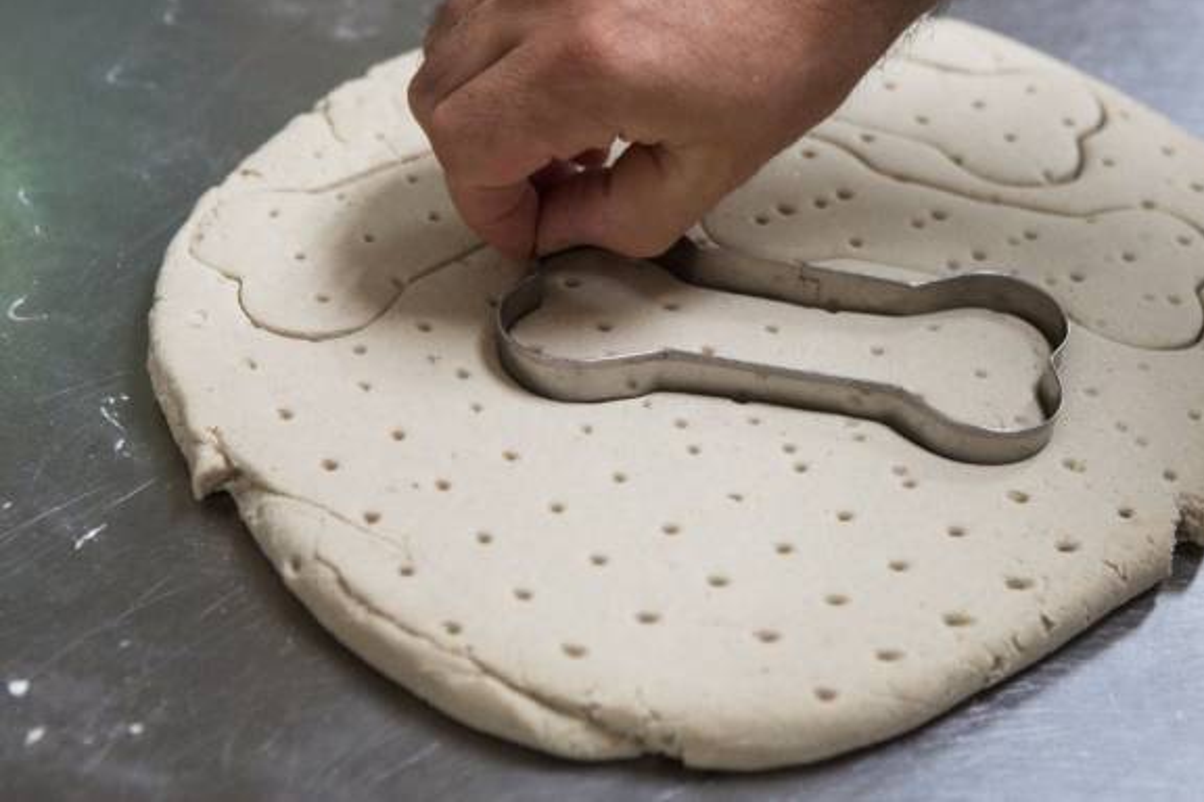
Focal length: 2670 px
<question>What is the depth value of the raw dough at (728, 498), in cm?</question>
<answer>71.6</answer>
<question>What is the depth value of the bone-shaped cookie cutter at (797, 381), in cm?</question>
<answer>73.9</answer>
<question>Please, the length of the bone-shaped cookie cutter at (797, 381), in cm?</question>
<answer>15.7</answer>
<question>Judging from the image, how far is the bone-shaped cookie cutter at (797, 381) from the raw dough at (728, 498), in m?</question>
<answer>0.043</answer>
